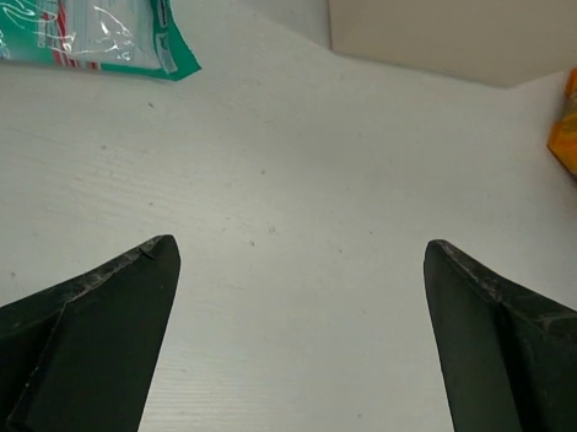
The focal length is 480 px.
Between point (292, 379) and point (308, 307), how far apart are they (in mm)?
56

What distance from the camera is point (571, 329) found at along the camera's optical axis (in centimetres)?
7.5

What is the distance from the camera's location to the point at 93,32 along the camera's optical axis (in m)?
0.295

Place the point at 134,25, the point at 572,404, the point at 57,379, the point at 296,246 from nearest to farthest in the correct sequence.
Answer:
the point at 572,404
the point at 57,379
the point at 134,25
the point at 296,246

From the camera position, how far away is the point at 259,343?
0.363 m

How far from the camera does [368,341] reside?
1.357 feet

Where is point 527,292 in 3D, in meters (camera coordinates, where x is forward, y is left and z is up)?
(0.097, -0.049, -0.016)

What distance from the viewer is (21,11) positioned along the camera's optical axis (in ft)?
0.897

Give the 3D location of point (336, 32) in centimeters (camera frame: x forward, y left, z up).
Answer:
(39.7, -4.1, 15.4)

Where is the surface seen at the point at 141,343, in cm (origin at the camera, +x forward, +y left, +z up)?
(12.4, 3.7, -3.2)

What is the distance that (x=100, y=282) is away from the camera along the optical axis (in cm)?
10.5

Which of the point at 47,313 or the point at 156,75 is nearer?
the point at 47,313

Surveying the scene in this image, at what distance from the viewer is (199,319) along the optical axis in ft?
1.116

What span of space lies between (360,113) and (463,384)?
0.339 metres

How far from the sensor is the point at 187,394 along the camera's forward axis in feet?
1.094

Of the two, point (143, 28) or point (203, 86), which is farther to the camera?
point (203, 86)

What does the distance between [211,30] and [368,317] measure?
0.265 m

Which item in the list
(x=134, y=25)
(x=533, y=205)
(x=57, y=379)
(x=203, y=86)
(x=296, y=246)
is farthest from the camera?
(x=533, y=205)

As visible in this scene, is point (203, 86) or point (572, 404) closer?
point (572, 404)

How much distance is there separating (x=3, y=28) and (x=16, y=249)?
125 mm

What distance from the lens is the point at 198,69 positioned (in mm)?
318

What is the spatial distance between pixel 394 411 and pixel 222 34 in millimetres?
345

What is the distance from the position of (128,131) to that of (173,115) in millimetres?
33
